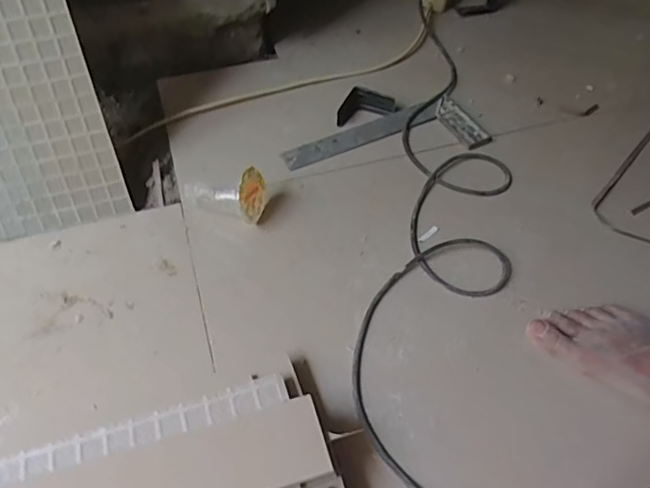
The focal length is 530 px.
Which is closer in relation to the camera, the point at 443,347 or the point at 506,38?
the point at 443,347

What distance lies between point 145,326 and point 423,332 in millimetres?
332

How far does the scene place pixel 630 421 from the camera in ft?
1.74

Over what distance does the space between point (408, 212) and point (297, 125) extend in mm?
237

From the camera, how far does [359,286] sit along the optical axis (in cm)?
66.2

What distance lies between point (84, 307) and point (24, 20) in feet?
1.16

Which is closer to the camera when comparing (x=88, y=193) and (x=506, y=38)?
(x=88, y=193)

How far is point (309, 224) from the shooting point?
0.71 m

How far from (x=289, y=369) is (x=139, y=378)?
17.3cm

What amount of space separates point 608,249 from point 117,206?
686mm

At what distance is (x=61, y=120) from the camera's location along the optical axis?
704 millimetres

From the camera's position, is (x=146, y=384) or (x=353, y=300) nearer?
(x=146, y=384)

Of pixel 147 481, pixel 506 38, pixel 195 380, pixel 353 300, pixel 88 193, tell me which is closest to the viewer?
pixel 147 481

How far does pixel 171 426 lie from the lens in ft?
1.67

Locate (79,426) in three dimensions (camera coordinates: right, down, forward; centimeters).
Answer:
(-25.7, 19.1, 55.4)

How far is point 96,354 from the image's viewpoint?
61.2 cm

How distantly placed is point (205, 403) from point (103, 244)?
0.29m

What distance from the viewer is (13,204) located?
0.73m

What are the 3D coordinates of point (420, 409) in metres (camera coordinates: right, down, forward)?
(0.103, 0.178, 0.562)

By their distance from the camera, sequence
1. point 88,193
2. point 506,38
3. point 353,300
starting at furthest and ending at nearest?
point 506,38 → point 88,193 → point 353,300

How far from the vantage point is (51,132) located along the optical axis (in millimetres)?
708

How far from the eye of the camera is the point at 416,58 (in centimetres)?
95.0

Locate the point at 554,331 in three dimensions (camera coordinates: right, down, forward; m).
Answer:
(0.264, 0.100, 0.598)
